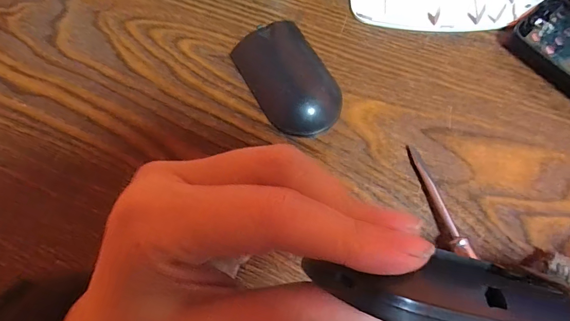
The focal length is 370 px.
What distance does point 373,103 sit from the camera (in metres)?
0.230

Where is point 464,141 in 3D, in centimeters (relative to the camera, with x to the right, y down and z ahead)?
(10.9, -1.2, 22.1)

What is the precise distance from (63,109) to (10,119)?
0.105 ft

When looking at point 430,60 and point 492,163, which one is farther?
point 430,60

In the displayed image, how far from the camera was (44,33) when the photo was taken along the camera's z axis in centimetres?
24.5

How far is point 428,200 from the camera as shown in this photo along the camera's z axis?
20.9 cm

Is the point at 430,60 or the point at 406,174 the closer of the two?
the point at 406,174

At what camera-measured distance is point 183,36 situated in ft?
0.811

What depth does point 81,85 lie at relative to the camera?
0.235 metres

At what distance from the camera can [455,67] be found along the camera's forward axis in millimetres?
237

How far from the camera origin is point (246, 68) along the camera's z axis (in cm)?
23.5

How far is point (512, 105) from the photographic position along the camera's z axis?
0.227 metres

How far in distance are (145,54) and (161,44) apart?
1.3 cm

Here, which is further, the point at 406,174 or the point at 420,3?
the point at 420,3

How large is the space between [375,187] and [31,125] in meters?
0.215

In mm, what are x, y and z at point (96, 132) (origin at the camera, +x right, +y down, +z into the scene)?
(-118, -17, 229)

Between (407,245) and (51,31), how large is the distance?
0.267 meters

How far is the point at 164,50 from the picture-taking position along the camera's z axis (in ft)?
0.802

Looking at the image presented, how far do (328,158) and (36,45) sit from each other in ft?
0.678

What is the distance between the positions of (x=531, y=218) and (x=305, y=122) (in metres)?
0.139

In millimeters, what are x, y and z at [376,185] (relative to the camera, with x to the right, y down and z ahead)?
(53, 15, 212)
